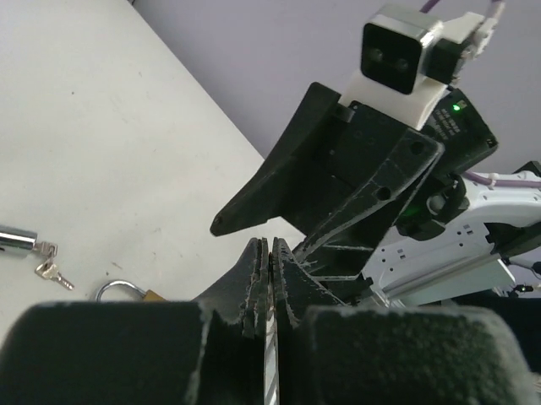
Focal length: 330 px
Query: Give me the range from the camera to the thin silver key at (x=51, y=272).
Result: 0.35m
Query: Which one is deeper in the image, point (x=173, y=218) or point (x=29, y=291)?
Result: point (x=173, y=218)
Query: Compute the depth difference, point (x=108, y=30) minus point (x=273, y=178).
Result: 0.44m
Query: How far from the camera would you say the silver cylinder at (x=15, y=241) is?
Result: 0.33m
